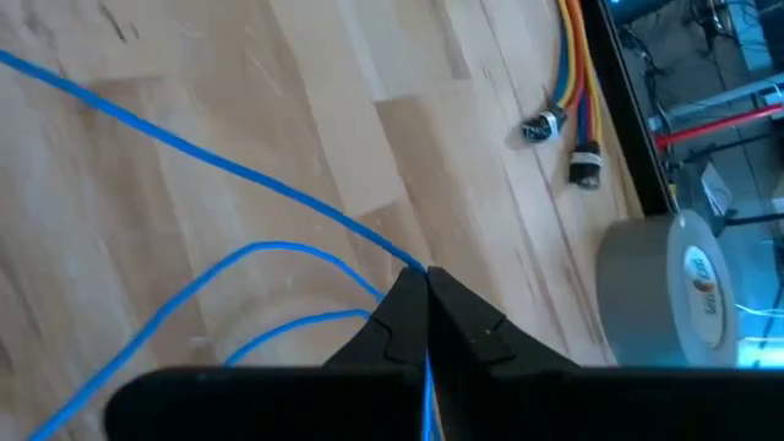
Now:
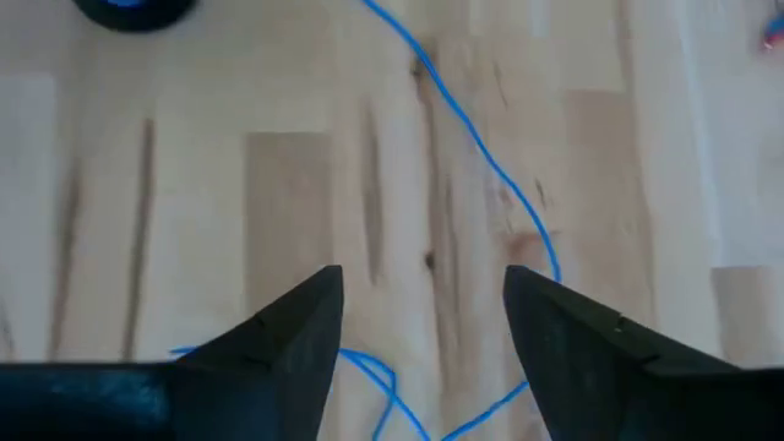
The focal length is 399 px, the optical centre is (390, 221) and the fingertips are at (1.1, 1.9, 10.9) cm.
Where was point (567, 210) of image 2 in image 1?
[165, 42]
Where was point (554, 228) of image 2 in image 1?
[145, 72]
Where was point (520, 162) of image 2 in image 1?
out of view
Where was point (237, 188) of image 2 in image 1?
out of view
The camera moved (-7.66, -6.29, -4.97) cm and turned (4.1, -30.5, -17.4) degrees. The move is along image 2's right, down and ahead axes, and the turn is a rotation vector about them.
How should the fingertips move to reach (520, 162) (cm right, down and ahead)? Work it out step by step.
Match in image 1: out of view, so can't triangulate
Depth by eye: about 22.1 cm
Right of the camera = (x - centre x) * depth / focal length = (520 - 390) * 22.1 / 399 = 7.2 cm
Down from the camera = (y - centre y) * depth / focal length = (162 - 221) * 22.1 / 399 = -3.3 cm
From the fingertips = (right, down, depth) - fingertips = (7.2, -3.3, 22.1) - (1.1, 1.9, 10.9) = (6.1, -5.2, 11.2) cm
Between the fingers? no
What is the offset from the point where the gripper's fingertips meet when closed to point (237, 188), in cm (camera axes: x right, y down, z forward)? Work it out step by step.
Match in image 1: out of view, so can't triangulate
Depth by eye: about 19.7 cm
Right of the camera = (x - centre x) * depth / focal length = (237 - 390) * 19.7 / 399 = -7.6 cm
Down from the camera = (y - centre y) * depth / focal length = (188 - 221) * 19.7 / 399 = -1.6 cm
From the fingertips = (right, down, depth) - fingertips = (-7.6, -1.6, 19.7) - (1.1, 1.9, 10.9) = (-8.7, -3.5, 8.8) cm
Between the fingers? no
